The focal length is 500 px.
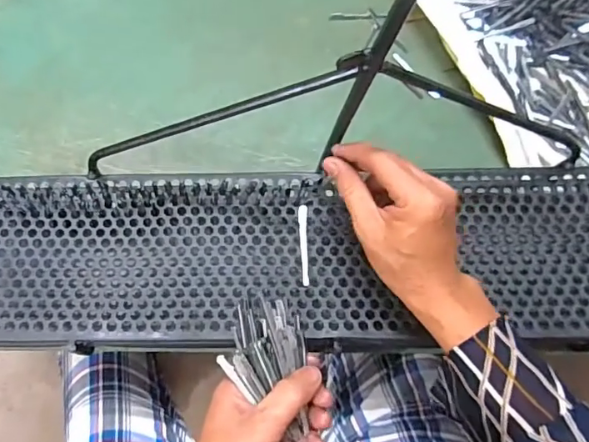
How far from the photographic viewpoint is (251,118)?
538mm

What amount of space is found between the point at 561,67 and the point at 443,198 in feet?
1.048

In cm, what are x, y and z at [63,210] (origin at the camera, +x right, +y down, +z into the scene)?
(-20.3, -0.9, 40.9)

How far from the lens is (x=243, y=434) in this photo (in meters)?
0.327

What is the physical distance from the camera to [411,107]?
542mm

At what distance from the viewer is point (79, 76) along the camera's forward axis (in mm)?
529

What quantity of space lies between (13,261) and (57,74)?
0.808 ft

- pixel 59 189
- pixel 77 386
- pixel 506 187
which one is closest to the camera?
pixel 59 189

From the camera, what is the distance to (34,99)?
0.513 meters

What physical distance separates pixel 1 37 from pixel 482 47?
54.8cm

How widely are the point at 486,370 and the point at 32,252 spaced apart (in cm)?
35.6

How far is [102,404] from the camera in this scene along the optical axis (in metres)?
0.503

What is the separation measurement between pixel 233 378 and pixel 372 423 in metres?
0.215

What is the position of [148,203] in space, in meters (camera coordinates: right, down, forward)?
(-0.128, -0.015, 0.418)

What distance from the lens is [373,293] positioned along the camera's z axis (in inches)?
16.78

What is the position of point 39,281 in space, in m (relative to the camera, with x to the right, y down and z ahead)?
(-0.214, 0.051, 0.390)

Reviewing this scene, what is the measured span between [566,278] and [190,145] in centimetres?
36.2

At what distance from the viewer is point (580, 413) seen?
346mm

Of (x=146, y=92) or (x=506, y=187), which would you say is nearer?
(x=506, y=187)

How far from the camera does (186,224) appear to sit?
1.376ft

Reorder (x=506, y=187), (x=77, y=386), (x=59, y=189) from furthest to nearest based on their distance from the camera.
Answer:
(x=77, y=386)
(x=506, y=187)
(x=59, y=189)

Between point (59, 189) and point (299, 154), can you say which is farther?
point (299, 154)

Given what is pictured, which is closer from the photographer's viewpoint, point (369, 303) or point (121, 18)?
point (369, 303)
